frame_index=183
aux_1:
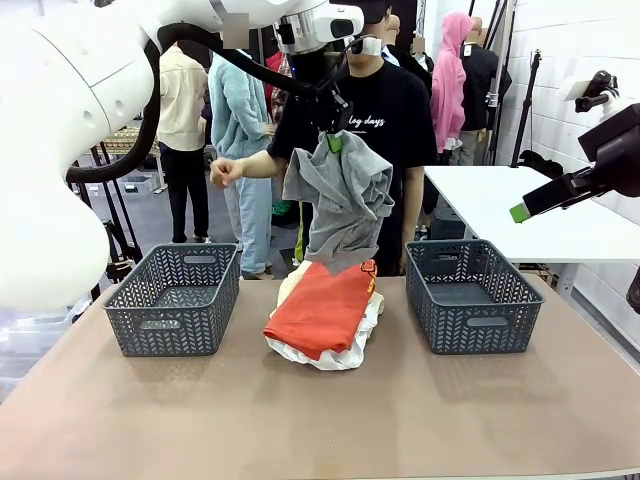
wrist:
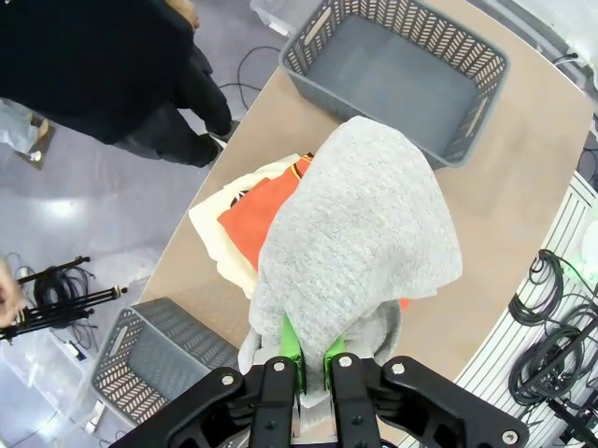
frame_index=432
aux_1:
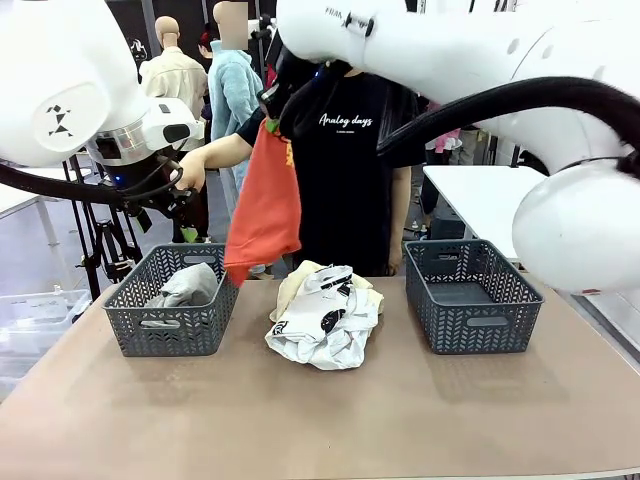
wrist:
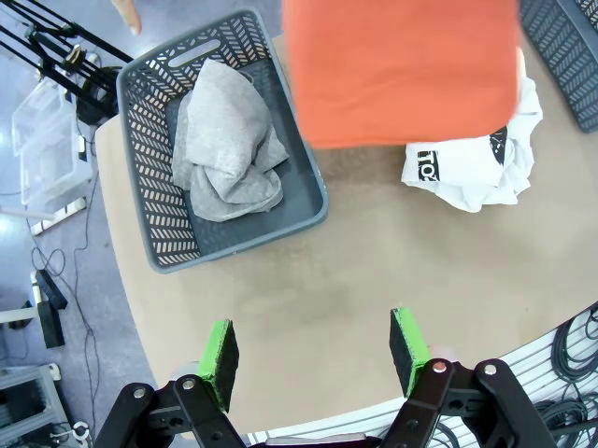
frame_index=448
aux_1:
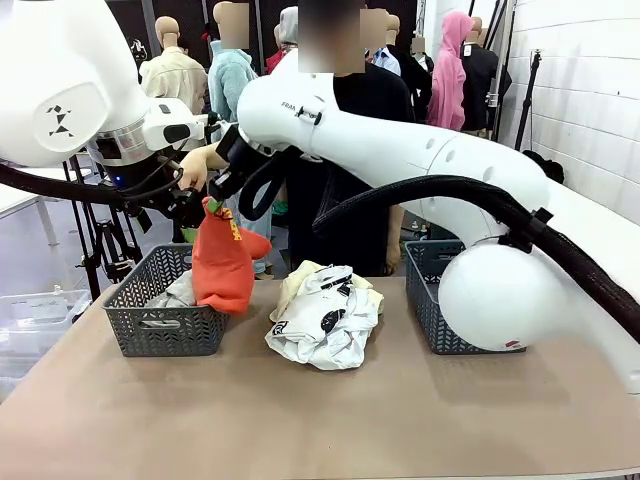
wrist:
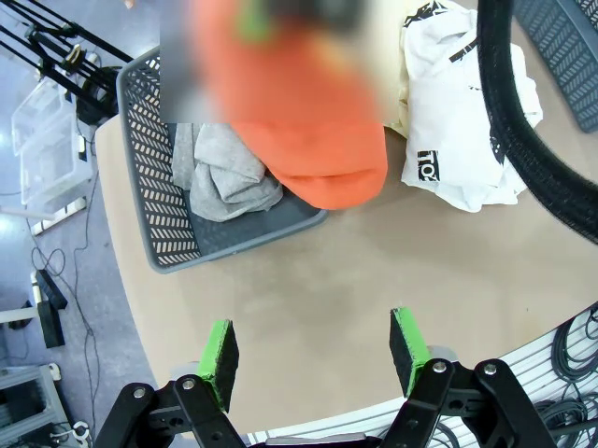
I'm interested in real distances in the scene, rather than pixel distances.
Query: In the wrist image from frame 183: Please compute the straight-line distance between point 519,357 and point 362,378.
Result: approximately 82.0 cm
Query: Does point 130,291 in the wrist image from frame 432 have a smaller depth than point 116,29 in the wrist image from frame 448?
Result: yes
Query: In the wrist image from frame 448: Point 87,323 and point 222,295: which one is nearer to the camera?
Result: point 222,295
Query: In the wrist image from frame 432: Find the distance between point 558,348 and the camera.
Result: approximately 50.0 cm
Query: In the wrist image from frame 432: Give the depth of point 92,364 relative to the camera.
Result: approximately 150.7 cm
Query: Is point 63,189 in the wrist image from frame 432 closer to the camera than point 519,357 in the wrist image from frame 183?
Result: no
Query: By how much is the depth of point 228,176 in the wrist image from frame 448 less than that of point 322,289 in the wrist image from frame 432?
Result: 7.2 cm
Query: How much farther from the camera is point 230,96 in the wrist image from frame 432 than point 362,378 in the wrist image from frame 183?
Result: 30.9 cm
